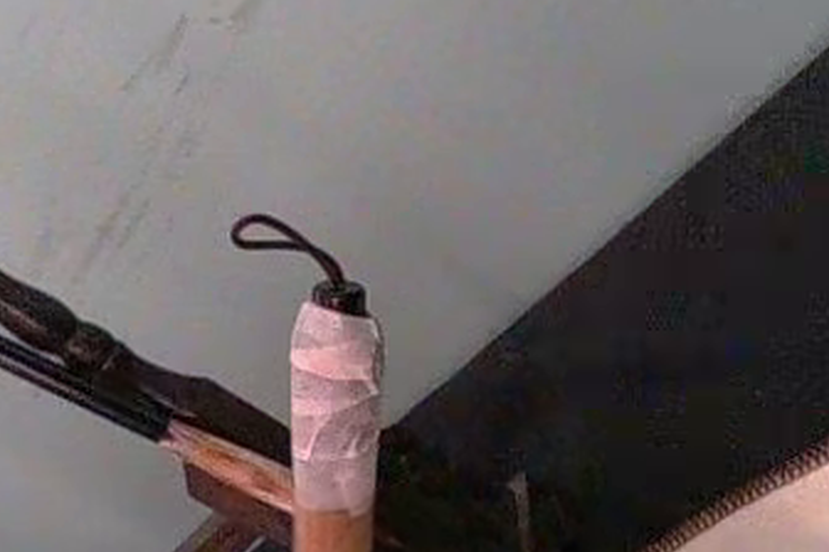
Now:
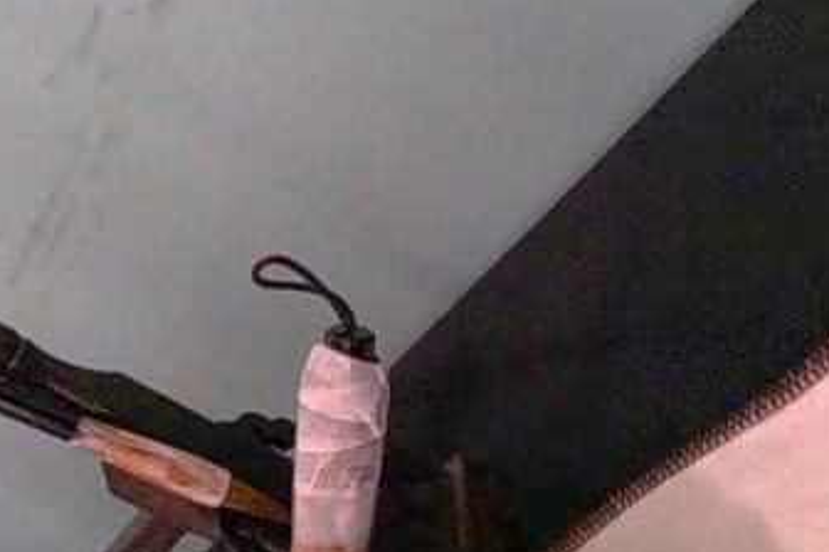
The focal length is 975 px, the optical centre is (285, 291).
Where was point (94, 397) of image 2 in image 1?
[183, 402]
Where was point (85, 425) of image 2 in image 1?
[174, 427]
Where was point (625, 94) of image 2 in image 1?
[700, 124]
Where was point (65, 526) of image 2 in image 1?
[110, 520]
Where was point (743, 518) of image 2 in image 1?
out of view
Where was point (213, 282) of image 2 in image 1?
[276, 289]
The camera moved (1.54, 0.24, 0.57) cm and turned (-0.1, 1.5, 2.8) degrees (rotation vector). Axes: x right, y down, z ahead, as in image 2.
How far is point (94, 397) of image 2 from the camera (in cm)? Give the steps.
Same point in image 1: (183, 402)
Lens distortion: small
Corrected for the turn = (183, 402) rotated by (0.1, -1.5, -2.8) degrees = (163, 406)
Shift in x = 163 - 94 = 69 px
Pixels from centre = 163 - 285 = -122 px
Depth = (focal length · move right - pixels from centre · move ahead) / shift = (975 · 1.54 - (-122) · 0.57) / 69 = (1501.5 - (-69.54)) / 69 = 1571.04 / 69 = 22.8 cm
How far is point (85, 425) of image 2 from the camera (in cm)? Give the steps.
Same point in image 1: (174, 427)
Lens distortion: small
Corrected for the turn = (174, 427) rotated by (0.1, -1.5, -2.8) degrees = (155, 432)
Shift in x = 155 - 85 = 70 px
Pixels from centre = 155 - 285 = -130 px
Depth = (focal length · move right - pixels from centre · move ahead) / shift = (975 · 1.54 - (-130) · 0.57) / 70 = (1501.5 - (-74.1)) / 70 = 1575.6 / 70 = 22.5 cm
